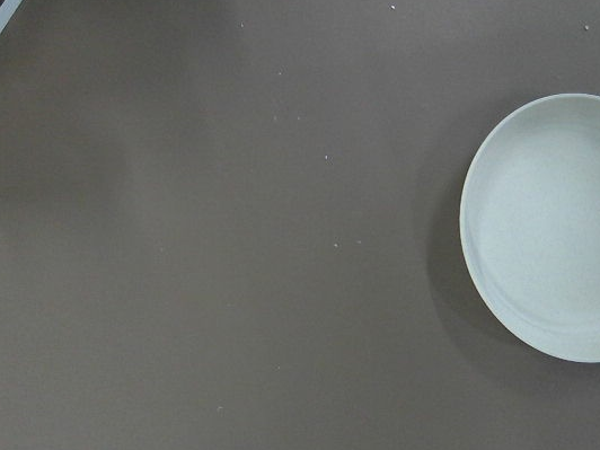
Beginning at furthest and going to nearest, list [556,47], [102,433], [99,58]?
[556,47] > [99,58] > [102,433]

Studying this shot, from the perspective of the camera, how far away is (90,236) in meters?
0.365

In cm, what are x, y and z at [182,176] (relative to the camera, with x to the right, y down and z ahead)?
(-8.4, -3.5, 37.7)

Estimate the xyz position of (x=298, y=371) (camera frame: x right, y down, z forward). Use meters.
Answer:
(-0.001, 0.105, 0.372)

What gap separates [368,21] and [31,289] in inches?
12.35

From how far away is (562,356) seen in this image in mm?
375

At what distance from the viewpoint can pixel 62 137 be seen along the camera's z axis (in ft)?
1.213

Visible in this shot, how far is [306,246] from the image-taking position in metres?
0.383

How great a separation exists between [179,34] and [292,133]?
109 millimetres

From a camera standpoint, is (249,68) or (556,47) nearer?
(249,68)

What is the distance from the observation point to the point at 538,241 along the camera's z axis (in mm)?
402

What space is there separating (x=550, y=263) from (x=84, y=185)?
35.0cm

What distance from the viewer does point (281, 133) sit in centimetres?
39.0

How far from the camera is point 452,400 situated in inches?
15.14

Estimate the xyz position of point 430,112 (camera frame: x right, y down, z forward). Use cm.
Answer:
(10.1, -8.8, 40.8)

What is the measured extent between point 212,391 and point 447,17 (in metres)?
0.337

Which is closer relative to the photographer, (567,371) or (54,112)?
(54,112)

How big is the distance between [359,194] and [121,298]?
0.186 metres

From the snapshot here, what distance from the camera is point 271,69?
39.5 centimetres

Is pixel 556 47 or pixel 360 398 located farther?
pixel 556 47

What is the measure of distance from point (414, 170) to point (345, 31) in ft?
0.393

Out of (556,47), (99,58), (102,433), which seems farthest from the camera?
(556,47)

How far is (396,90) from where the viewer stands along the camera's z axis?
406 millimetres
